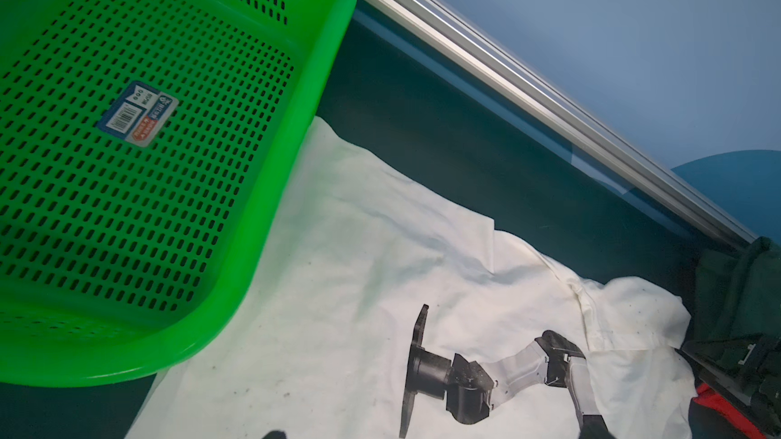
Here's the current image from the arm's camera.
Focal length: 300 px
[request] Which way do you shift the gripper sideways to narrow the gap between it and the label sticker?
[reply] Left.
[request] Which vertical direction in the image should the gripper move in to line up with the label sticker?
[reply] Up.
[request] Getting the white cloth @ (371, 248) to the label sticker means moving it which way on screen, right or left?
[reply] Left.
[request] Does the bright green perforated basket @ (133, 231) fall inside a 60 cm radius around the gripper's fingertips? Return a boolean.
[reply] True
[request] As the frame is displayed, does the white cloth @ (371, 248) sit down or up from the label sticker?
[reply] Down.
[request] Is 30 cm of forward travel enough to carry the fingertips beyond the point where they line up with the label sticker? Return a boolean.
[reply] True
